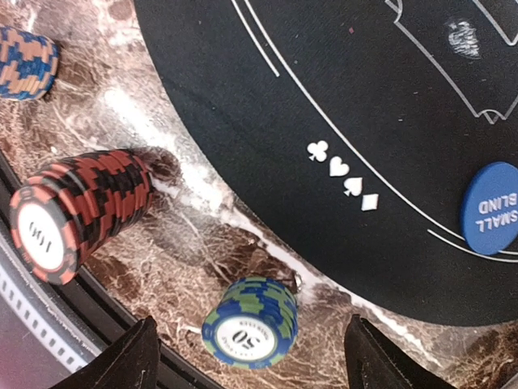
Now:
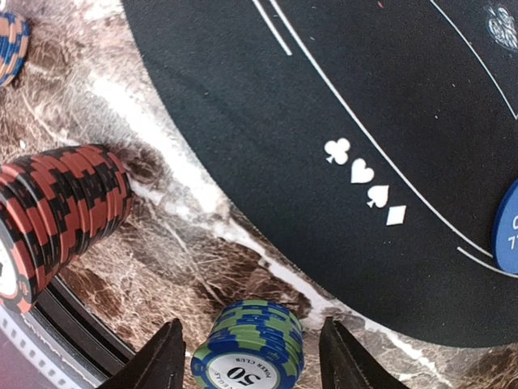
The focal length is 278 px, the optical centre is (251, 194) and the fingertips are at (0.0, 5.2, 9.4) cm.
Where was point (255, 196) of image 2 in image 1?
[253, 188]
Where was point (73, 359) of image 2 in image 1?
[92, 344]
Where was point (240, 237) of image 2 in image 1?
[242, 223]
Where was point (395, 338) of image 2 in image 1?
[380, 313]
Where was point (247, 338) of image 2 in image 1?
[248, 304]
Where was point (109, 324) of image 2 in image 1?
[129, 306]
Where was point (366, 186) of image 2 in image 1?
[342, 179]
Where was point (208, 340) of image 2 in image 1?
[217, 307]
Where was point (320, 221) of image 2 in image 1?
[307, 208]
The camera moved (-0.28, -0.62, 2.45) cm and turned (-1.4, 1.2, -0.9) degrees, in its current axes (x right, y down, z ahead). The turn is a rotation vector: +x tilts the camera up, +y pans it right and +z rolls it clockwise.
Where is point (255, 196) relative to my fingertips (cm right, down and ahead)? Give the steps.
Match in image 1: (253, 188)
Lens distortion: small
With the camera's turn undone = (253, 188) rotated by (1.4, -1.2, 0.9) degrees = (247, 181)
Parallax in y = 181 - 196 = -15 px
Pixels from centre = 181 - 194 = -13 px
Depth = (focal length × move down - pixels from centre × move ahead) / parallax = (278 × (-0.62) - (-13) × 2.45) / (-15) = (-172.36 - (-31.85)) / (-15) = -140.51 / (-15) = 9.4 cm
Right of the camera = (x - centre x) × depth / focal length = (255 - 251) × 9.4 / 278 = 0.1 cm
Down from the camera = (y - centre y) × depth / focal length = (196 - 194) × 9.4 / 278 = 0.1 cm
Offset = (right, down, depth) - fingertips = (0.1, 0.1, 9.4) - (0.0, 5.2, 9.4) = (0.1, -5.1, 0.0) cm
Would the fingertips close on that exact spot? no
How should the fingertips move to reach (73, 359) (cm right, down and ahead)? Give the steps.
Match in image 1: (92, 344)
Lens distortion: too large to triangulate
Depth ≈ 13.7 cm
Right of the camera ≈ -12.0 cm
Down from the camera ≈ 11.0 cm
Offset = (right, down, depth) - fingertips = (-12.0, 11.0, 13.7) - (0.0, 5.2, 9.4) = (-12.0, 5.8, 4.3) cm
Would the fingertips close on that exact spot? no
